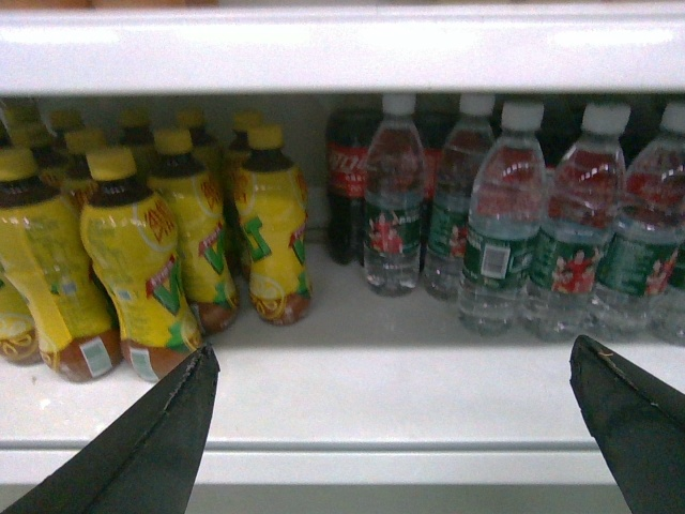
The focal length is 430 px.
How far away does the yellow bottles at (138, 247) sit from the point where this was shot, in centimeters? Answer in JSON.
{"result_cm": 31.3}

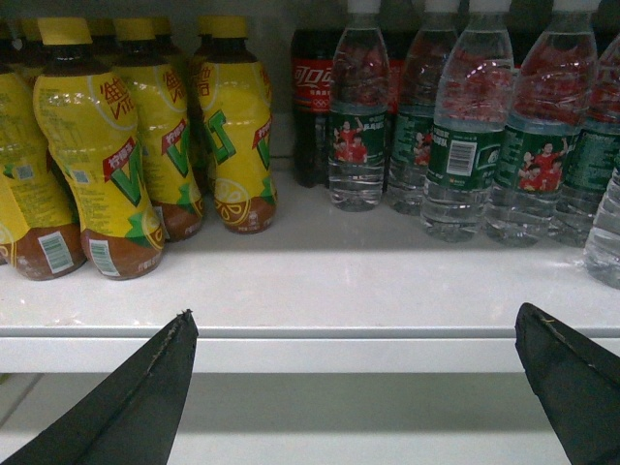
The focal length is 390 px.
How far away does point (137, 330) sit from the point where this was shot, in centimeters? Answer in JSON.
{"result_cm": 29.5}

